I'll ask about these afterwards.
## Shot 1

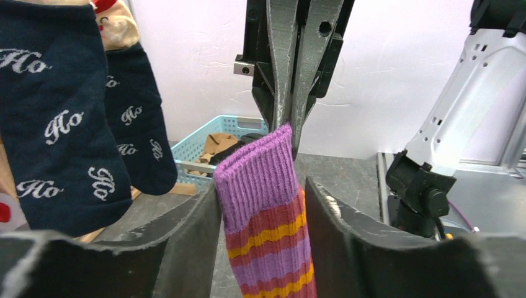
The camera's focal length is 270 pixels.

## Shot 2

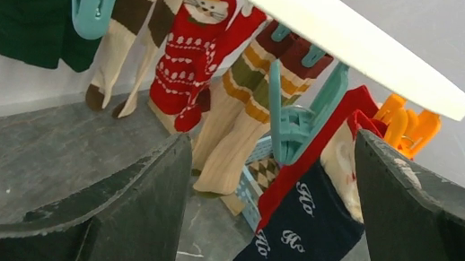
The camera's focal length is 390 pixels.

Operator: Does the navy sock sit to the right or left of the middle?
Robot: Right.
